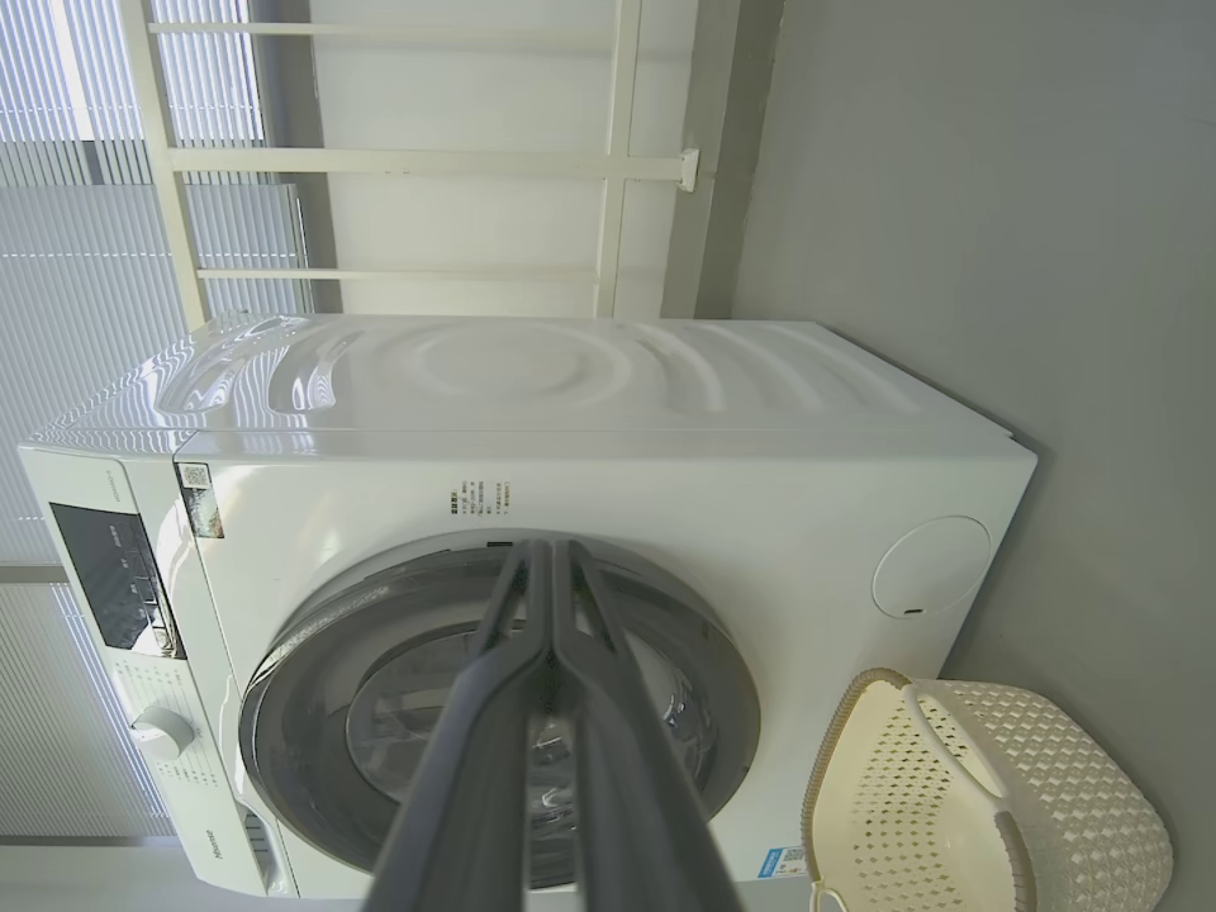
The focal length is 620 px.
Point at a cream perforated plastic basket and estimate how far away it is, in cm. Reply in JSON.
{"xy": [940, 831], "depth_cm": 58.7}
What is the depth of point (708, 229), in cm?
103.0
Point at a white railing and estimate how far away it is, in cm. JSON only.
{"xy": [613, 166], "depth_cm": 104.1}
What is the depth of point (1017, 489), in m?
0.487
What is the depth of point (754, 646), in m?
0.544
